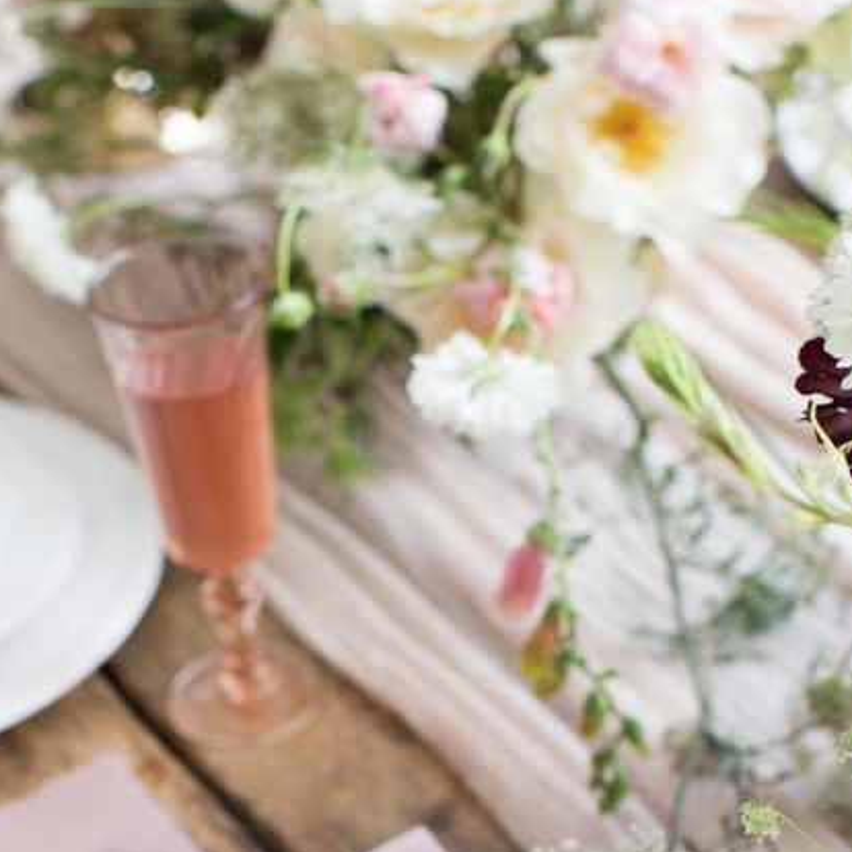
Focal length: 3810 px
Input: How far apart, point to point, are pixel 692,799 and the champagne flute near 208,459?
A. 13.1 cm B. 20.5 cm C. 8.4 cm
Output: B. 20.5 cm
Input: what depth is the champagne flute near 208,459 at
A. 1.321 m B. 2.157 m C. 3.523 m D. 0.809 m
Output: A. 1.321 m
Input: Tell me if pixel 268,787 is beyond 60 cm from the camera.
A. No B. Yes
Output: B. Yes
